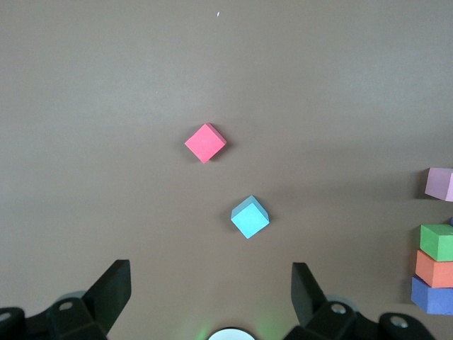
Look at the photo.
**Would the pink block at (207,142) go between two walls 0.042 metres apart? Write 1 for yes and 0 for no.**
0

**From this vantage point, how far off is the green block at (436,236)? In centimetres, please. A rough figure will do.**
58 centimetres

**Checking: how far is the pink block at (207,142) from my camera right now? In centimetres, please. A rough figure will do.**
57 centimetres

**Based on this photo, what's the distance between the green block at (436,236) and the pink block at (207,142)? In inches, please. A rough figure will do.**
21 inches

